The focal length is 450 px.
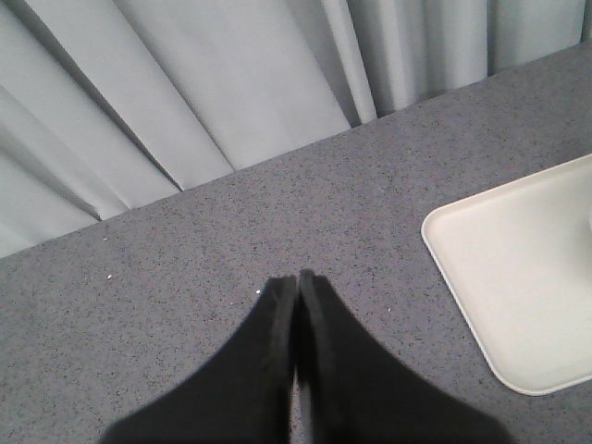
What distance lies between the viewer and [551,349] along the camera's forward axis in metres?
0.41

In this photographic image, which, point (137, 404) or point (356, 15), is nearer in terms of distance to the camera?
point (137, 404)

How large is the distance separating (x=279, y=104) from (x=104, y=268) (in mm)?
341

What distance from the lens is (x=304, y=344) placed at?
103 millimetres

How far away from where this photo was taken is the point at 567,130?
559 millimetres

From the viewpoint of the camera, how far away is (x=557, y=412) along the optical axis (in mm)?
377

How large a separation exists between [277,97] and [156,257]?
0.28 meters

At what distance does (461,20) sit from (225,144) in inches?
14.40

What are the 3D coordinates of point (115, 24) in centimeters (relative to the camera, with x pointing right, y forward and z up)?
(-20.0, 50.3, 19.5)

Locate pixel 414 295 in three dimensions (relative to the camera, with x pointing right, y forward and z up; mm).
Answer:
(125, 482, -100)

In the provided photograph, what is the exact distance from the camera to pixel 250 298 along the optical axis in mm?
543

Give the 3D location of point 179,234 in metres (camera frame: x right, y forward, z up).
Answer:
(-0.167, 0.648, -0.047)

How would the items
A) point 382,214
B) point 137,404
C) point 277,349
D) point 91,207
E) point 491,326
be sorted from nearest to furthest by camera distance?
point 277,349
point 491,326
point 137,404
point 382,214
point 91,207

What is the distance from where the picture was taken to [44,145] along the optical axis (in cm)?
61.1

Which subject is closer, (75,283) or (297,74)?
(297,74)

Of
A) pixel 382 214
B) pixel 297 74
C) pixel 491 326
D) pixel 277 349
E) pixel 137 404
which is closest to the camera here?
pixel 277 349

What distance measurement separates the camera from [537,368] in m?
0.40

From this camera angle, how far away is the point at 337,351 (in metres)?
0.08

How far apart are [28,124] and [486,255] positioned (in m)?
0.57

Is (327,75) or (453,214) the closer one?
(453,214)

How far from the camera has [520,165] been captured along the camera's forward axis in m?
0.55

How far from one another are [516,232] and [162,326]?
422mm

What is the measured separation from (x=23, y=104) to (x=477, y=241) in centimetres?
55.1
